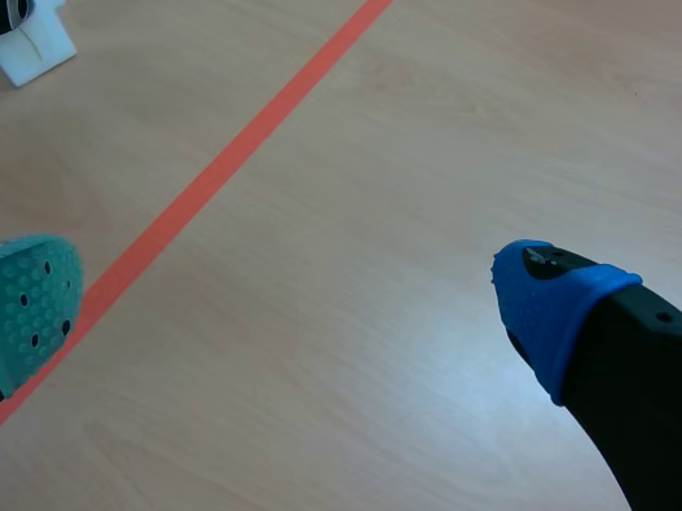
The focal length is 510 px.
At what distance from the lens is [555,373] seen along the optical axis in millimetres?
97

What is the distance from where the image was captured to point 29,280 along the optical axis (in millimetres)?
90

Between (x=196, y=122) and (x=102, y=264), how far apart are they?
0.13 metres

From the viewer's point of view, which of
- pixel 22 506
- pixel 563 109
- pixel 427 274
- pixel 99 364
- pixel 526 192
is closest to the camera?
pixel 22 506

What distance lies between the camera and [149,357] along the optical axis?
0.967 feet

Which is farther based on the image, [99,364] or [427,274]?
[427,274]

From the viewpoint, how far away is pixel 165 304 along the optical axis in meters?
0.31

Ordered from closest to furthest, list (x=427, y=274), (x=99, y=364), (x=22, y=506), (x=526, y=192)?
(x=22, y=506)
(x=99, y=364)
(x=427, y=274)
(x=526, y=192)

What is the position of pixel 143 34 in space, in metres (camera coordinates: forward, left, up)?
(0.437, 0.175, 0.195)

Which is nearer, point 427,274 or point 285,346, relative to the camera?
point 285,346

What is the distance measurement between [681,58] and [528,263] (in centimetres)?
47.1

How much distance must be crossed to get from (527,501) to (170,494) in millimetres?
185

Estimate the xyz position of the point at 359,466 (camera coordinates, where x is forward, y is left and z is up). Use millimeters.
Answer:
(271, -10, -112)

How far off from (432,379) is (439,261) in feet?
0.26

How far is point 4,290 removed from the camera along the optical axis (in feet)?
0.28

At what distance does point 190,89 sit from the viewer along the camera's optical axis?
405 mm

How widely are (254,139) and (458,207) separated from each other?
160mm

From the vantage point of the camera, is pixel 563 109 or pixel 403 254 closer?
pixel 403 254

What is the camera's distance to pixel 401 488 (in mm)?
266

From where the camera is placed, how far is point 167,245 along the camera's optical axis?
33.3 cm

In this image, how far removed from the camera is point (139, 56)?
424 millimetres

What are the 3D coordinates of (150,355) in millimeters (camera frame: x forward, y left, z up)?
(296, 112, -58)

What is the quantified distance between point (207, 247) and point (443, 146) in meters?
0.19
